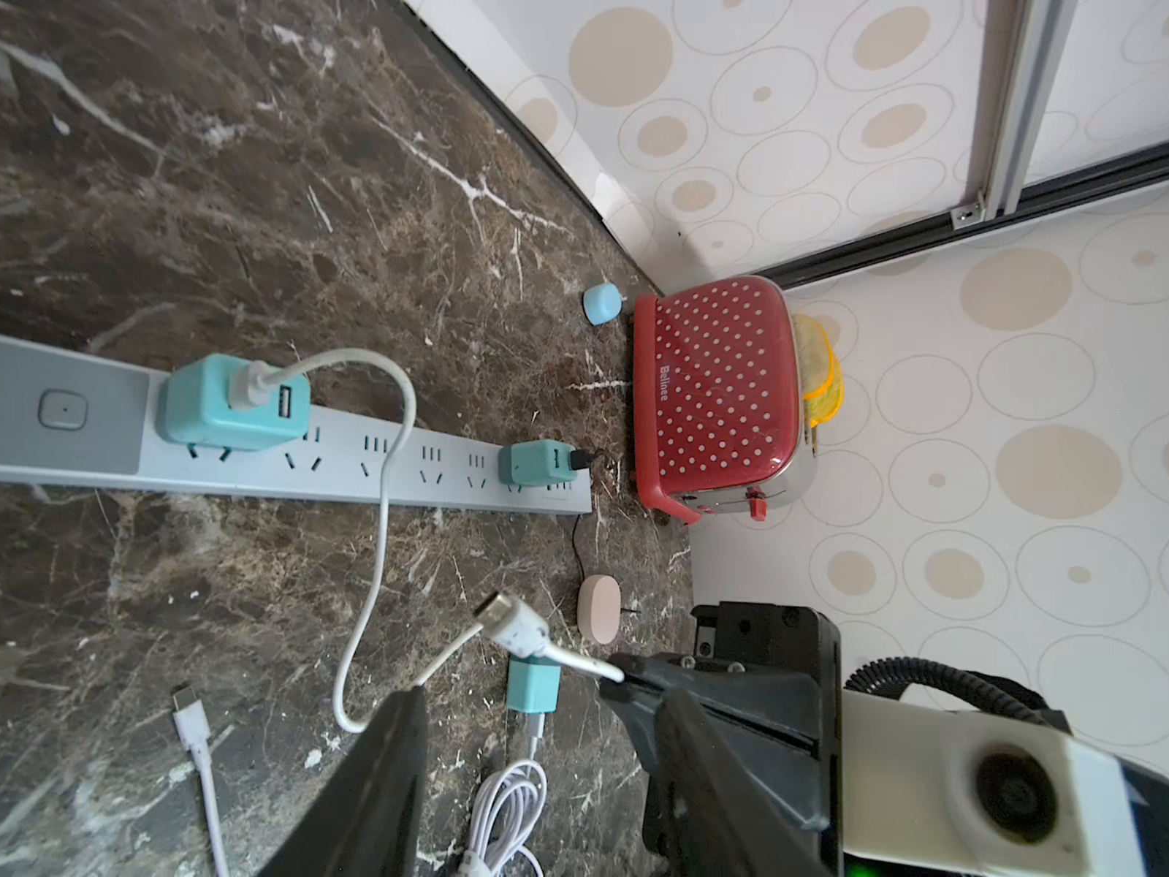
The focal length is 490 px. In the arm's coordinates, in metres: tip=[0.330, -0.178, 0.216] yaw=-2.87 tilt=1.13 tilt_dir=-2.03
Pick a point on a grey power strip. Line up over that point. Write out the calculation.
Grey power strip: at (1, 402)
Where the gripper would land: (145, 644)
Error right in the image ~ -0.063 m
Error up in the image ~ 0.078 m
Image right, in the arm's axes = (cos(yaw), sin(yaw)) = (cos(-2.87), sin(-2.87)) = (-0.963, -0.268)
Image up, in the arm's axes = (-sin(yaw), cos(yaw)) = (0.268, -0.963)
Move = error right * image right + error up * image up = -0.063 * (-0.963, -0.268) + 0.078 * (0.268, -0.963) = (0.082, -0.058) m
Goal = tip + move = (0.330, -0.178) + (0.082, -0.058) = (0.412, -0.236) m
Distance to move = sqrt(0.082**2 + (-0.058)**2) = 0.100 m
Already lined up (within 0.02 m)? 0.100 >= 0.02, so no
